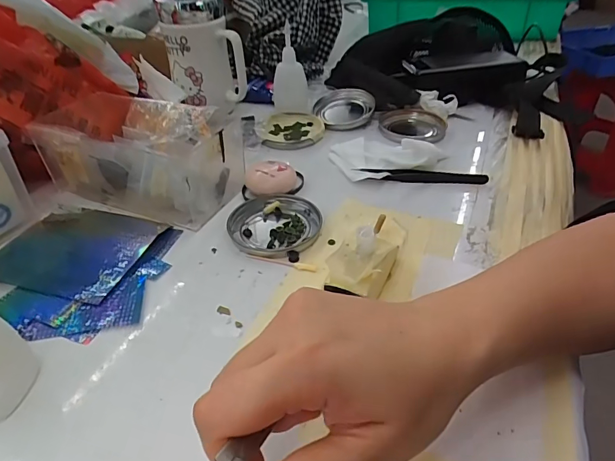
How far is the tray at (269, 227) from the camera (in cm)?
37.6
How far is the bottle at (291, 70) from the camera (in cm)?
53.6
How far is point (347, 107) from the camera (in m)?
0.541
